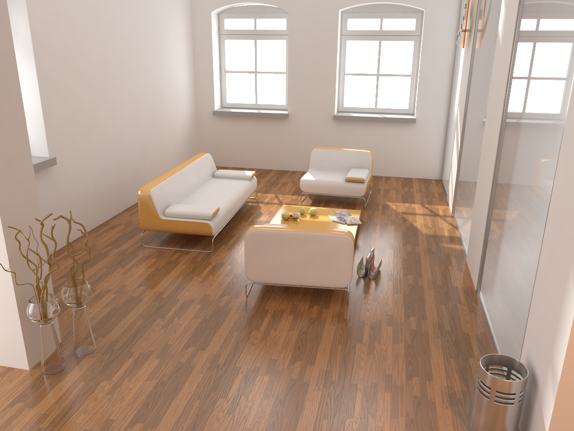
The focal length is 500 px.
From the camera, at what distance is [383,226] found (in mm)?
6119

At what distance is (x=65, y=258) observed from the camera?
5119 mm

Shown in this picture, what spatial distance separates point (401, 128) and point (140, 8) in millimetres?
4329

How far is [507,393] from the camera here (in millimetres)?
2636

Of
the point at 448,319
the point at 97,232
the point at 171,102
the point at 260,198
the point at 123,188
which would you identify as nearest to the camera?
the point at 448,319

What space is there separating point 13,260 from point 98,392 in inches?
39.4

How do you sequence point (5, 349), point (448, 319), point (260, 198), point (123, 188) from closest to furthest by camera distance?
point (5, 349), point (448, 319), point (123, 188), point (260, 198)

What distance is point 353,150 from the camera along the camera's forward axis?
722cm

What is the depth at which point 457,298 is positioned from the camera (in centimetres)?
439

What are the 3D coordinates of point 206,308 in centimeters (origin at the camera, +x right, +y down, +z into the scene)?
(-68, 78, 419)

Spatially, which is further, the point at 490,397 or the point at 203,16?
the point at 203,16

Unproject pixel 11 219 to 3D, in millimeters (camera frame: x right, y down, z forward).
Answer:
(-1727, 26, 3115)

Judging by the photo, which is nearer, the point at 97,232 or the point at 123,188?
the point at 97,232

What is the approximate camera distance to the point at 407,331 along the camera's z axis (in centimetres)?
388

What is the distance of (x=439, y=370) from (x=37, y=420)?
2571mm

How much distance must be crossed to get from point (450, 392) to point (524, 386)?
63 centimetres

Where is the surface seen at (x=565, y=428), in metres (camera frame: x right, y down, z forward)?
(1.35, 1.03, 2.41)

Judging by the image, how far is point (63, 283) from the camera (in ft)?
15.1

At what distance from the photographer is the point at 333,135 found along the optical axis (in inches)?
331

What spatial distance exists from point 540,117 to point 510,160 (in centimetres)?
69

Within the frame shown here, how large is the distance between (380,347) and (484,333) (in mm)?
866

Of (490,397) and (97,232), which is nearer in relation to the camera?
(490,397)

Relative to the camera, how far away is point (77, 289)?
3.36m
